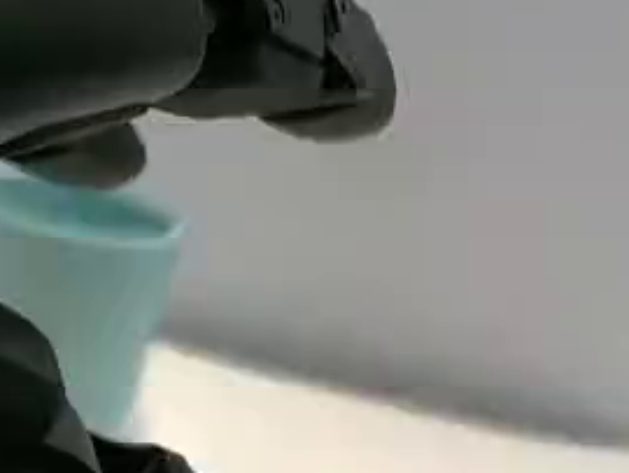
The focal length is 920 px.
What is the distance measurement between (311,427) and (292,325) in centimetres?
6.1

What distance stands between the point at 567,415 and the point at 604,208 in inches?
4.06

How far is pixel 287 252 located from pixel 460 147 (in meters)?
0.09

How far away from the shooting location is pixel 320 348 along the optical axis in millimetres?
435

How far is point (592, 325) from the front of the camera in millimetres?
436

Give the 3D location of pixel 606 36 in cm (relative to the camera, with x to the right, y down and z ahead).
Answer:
(11.7, -8.0, 39.3)

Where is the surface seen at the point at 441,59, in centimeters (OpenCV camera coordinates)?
(5.1, -7.3, 39.6)

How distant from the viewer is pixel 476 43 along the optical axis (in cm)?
39.4

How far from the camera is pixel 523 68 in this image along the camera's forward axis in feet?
1.30

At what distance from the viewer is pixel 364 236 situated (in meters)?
0.42

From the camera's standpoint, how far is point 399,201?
1.365 ft

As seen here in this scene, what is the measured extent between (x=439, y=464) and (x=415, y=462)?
0.40 inches

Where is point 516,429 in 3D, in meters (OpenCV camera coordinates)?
(0.093, 0.091, 0.435)

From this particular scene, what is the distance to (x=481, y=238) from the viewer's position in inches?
16.61

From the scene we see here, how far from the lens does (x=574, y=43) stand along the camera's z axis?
1.292 ft

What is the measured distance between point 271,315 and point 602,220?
15.2 centimetres

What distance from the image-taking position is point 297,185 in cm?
41.1
